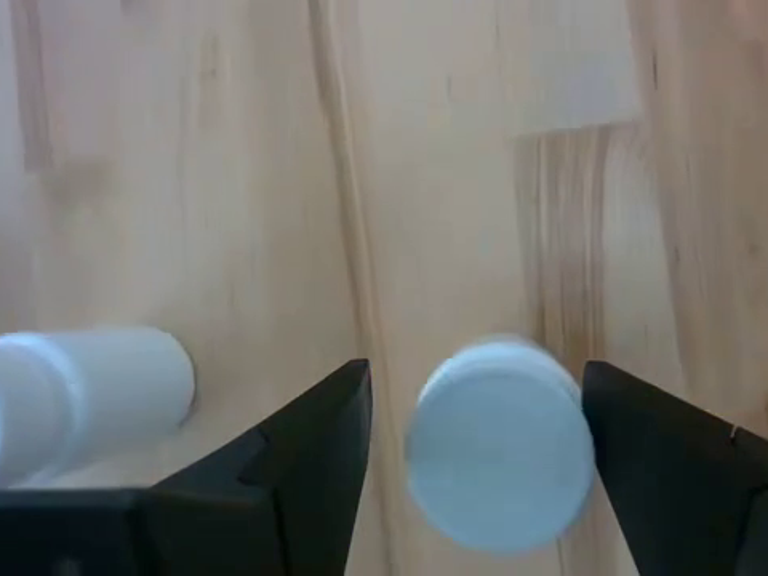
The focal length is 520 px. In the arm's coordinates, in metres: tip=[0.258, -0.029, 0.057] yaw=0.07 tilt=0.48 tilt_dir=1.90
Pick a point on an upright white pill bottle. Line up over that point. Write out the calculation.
Upright white pill bottle: at (496, 444)
Spot straight below the gripper: (479, 383)
Error right in the image ≈ 0.003 m
Error up in the image ≈ -0.013 m
Image right, in the arm's axes = (cos(yaw), sin(yaw)) = (cos(0.07), sin(0.07)) = (0.998, 0.070)
Image up, in the arm's axes = (-sin(yaw), cos(yaw)) = (-0.070, 0.998)
Move = error right × image right + error up × image up = 0.003 × (0.998, 0.070) + (-0.013) × (-0.070, 0.998) = (0.004, -0.013) m
Goal = tip + move = (0.258, -0.029) + (0.004, -0.013) = (0.262, -0.042) m
Distance to move = √(0.004² + (-0.013)²) = 0.014 m
Already lined up (within 0.02 m)? 0.014 < 0.02, so yes
